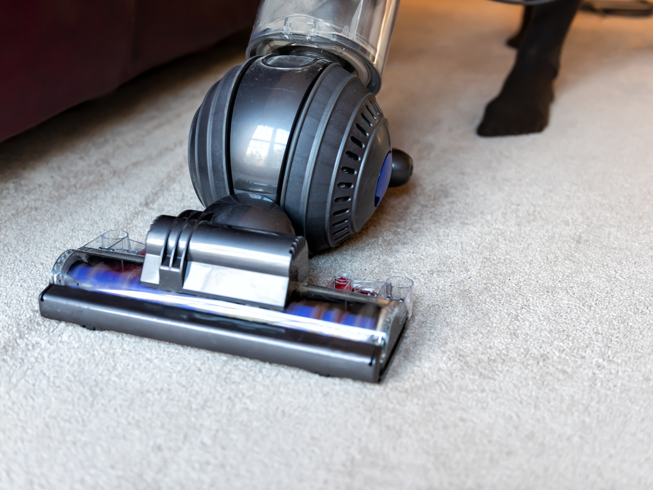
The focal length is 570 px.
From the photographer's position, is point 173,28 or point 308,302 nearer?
point 308,302

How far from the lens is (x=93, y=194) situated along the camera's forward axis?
0.98 m

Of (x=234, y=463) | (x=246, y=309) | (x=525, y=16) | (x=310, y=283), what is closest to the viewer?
(x=234, y=463)

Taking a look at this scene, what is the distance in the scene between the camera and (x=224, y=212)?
0.67m

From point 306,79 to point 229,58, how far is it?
1077 millimetres

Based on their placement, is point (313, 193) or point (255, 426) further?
point (313, 193)

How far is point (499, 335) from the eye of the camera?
2.16 ft

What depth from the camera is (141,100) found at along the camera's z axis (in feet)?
4.52

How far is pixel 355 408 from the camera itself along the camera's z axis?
55 centimetres

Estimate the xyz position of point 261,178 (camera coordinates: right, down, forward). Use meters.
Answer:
(-0.08, -0.08, 0.68)

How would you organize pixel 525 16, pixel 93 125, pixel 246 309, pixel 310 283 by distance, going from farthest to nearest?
1. pixel 525 16
2. pixel 93 125
3. pixel 310 283
4. pixel 246 309

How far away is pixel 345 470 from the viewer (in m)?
0.49

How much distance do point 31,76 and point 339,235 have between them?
612 millimetres

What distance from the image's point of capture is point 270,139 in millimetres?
667

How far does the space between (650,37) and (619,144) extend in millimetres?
1144

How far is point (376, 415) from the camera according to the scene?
0.54 meters

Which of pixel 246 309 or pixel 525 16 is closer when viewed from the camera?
pixel 246 309

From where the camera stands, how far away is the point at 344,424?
1.76ft

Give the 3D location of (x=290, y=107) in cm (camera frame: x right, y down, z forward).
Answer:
(-4, -16, 67)

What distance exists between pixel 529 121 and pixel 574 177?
0.77 ft

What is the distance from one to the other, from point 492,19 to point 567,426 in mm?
2107

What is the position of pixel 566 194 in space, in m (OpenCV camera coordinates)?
(0.43, -0.09, 1.01)

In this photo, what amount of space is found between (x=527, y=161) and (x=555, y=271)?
0.40 metres
